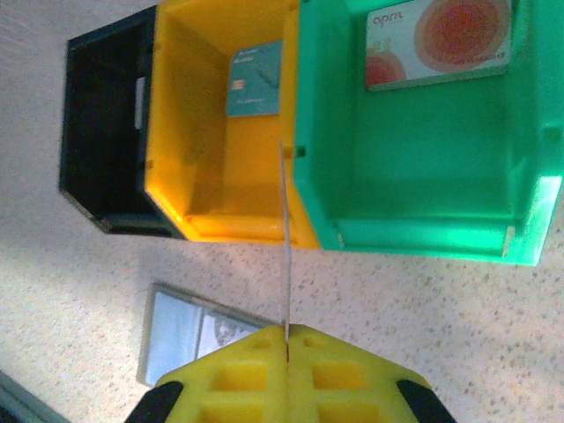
closer to camera: the spot at pixel (46,70) or the spot at pixel (338,52)? spot at pixel (338,52)
how far away is the spot at pixel (251,189) from the camera in this shot
I need it in metres. Just the number. 0.295
From this vantage point, how far off is the spot at pixel (513,121)? I need it in metres. Just the number. 0.197
Tell me which of the spot at pixel (294,359) and the spot at pixel (409,174) is more distant from the lens. spot at pixel (409,174)
